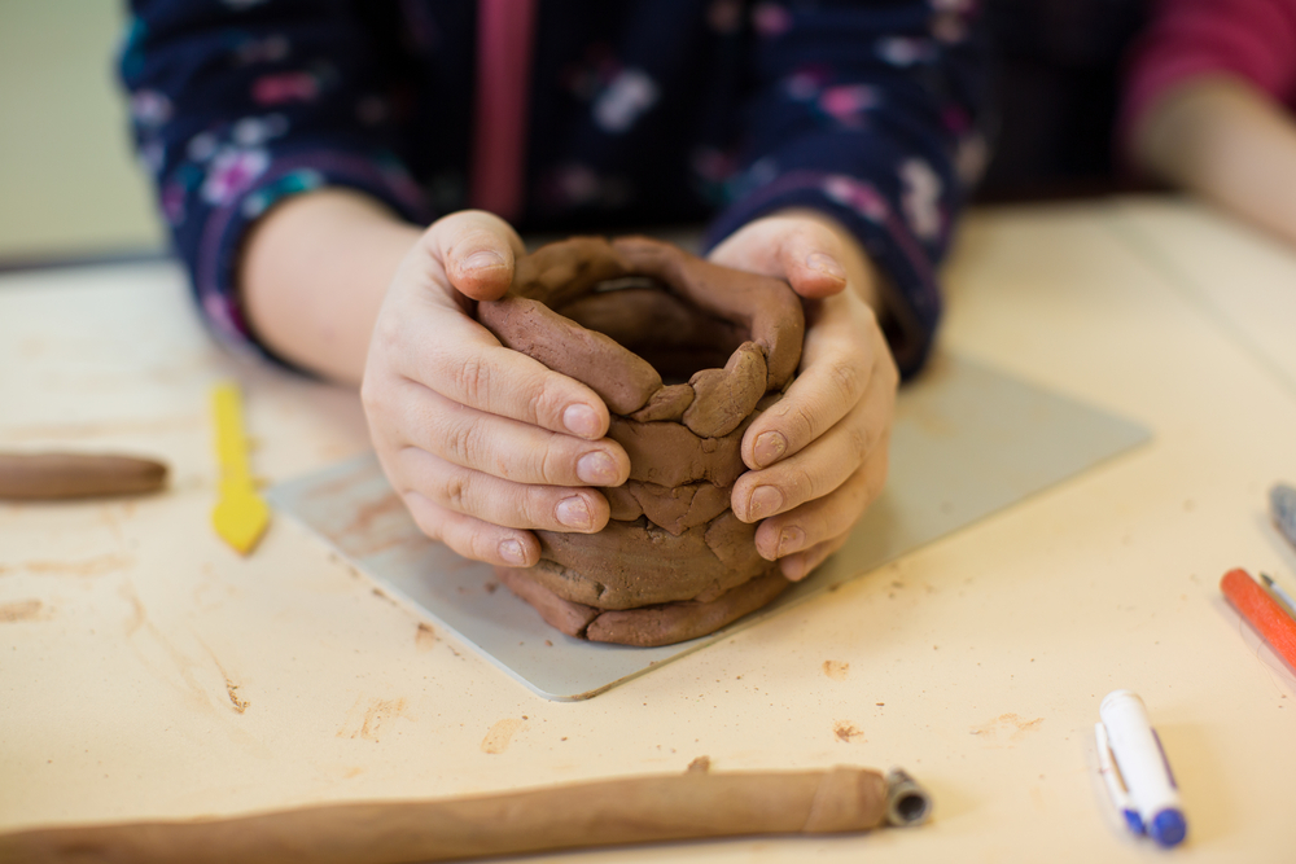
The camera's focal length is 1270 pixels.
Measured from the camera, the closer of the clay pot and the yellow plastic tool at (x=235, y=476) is the clay pot.
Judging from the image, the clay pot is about 10.7 cm long.
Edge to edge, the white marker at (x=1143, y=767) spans 1.4 cm.
